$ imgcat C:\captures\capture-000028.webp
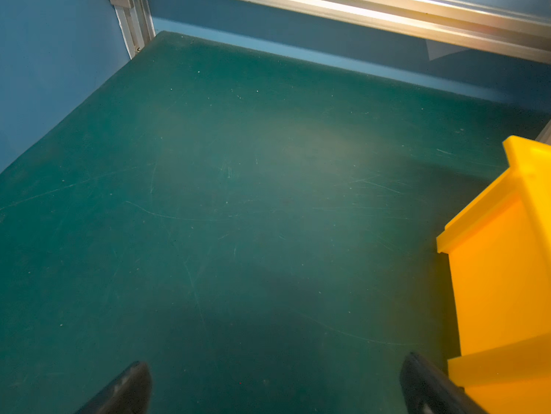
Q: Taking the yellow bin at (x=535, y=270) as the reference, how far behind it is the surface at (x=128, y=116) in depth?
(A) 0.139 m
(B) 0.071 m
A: (A)
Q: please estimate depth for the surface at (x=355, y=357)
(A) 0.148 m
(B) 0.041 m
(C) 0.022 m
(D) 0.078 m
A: (A)
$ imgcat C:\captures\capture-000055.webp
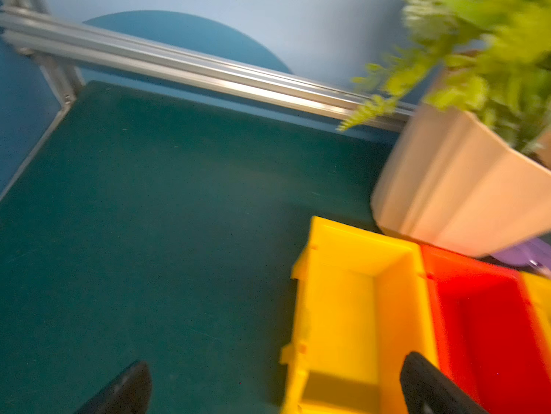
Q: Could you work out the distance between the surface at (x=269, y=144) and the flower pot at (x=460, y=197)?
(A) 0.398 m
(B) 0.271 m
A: (B)
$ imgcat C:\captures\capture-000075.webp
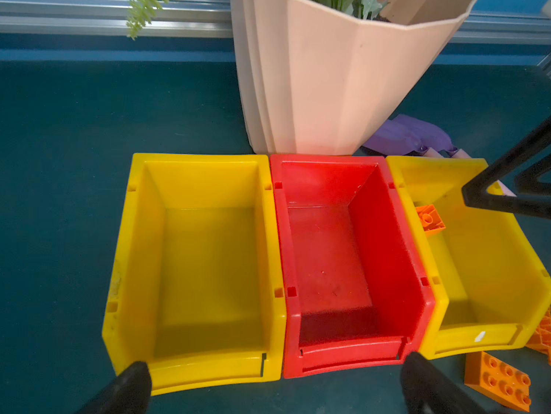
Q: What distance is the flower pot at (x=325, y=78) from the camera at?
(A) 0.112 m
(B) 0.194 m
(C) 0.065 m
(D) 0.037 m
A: (B)
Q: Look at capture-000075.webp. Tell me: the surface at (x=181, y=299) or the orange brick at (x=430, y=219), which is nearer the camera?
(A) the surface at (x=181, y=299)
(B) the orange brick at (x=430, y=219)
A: (A)
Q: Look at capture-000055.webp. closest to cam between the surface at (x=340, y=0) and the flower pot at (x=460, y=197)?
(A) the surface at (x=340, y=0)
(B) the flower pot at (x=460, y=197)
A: (B)
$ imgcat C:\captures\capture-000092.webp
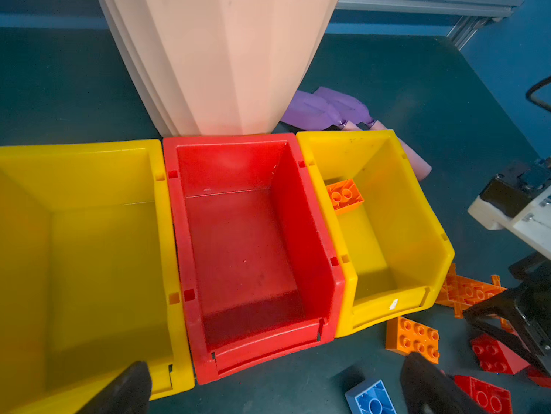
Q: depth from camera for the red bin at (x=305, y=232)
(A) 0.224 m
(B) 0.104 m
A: (A)
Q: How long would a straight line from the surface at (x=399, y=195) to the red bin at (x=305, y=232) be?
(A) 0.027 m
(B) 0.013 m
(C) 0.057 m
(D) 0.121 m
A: (D)
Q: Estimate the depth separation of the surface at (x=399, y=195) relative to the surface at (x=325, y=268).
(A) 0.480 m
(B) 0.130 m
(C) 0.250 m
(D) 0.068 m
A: (D)
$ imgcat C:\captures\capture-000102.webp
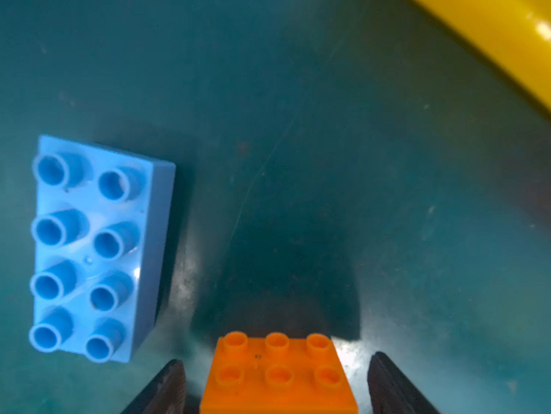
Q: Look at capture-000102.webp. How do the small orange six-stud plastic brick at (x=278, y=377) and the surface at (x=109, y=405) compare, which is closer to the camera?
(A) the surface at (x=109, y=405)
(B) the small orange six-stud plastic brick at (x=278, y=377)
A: (B)
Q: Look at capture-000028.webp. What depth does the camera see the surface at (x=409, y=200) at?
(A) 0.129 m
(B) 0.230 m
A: (B)
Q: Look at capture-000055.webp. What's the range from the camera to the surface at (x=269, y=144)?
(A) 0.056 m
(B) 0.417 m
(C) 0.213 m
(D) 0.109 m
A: (B)
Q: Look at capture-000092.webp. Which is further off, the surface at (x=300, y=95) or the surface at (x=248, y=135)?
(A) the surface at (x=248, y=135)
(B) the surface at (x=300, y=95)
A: (B)
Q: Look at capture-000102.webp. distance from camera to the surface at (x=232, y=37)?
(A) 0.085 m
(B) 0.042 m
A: (A)
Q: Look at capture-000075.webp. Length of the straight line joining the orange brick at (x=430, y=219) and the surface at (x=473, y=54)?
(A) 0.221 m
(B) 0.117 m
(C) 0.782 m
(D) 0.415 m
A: (D)
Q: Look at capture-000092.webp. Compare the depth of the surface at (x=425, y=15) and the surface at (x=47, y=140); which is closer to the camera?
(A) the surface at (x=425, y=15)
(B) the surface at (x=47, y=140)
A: (B)
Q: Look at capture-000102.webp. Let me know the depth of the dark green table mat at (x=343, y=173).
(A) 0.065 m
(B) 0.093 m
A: (B)
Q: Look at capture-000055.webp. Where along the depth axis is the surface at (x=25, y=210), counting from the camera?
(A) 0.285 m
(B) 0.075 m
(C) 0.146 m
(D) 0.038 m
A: (A)
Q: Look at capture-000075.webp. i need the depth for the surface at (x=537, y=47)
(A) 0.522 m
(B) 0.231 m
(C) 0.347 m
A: (A)
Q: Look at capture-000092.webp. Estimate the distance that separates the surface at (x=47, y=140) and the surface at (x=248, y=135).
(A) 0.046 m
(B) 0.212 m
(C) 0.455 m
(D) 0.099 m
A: (B)
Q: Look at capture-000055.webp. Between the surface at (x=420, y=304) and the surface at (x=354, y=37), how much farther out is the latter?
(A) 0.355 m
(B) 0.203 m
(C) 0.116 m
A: (C)
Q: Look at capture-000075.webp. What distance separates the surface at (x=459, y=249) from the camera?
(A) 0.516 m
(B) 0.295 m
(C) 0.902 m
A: (B)
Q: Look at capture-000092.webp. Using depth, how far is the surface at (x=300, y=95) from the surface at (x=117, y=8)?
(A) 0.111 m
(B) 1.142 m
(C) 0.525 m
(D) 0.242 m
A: (D)
